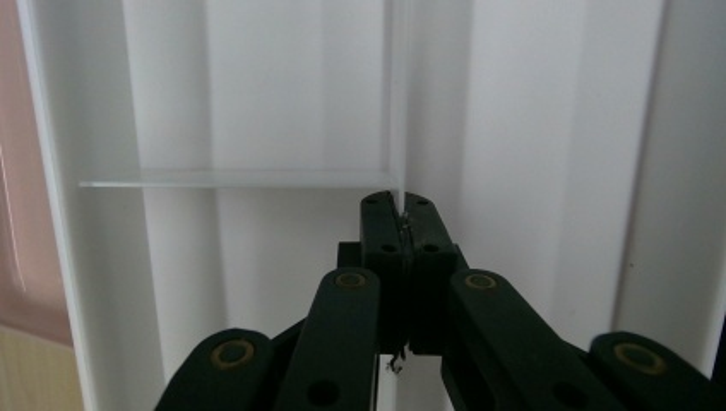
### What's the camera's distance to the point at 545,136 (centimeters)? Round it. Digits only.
16

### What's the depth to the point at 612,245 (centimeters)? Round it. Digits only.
17

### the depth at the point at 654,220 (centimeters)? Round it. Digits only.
17

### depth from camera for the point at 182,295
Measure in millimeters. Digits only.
182

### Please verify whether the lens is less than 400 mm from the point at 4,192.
Yes

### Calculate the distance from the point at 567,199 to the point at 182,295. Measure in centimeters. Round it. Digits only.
19

